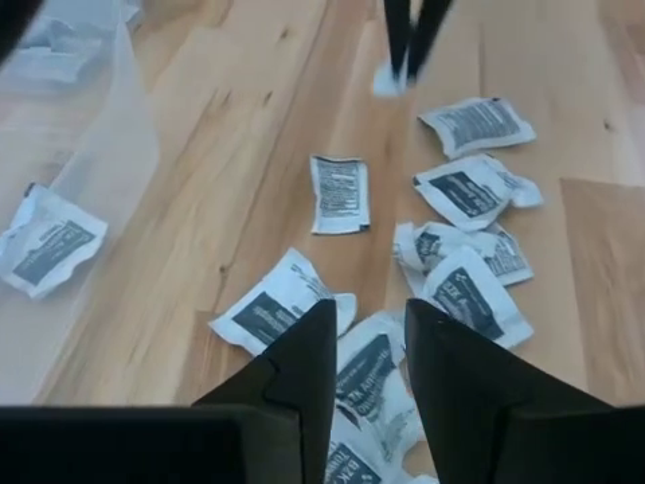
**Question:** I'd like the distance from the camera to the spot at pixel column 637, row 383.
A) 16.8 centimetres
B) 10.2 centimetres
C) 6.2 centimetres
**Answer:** A

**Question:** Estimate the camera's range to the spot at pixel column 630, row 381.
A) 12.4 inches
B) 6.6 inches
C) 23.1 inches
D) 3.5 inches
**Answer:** B

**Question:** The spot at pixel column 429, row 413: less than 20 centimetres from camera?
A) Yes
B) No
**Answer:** A

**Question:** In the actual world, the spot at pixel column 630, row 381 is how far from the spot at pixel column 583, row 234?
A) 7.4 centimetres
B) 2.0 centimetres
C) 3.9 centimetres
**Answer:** A

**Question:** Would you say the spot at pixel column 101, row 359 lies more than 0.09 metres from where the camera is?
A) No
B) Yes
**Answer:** B

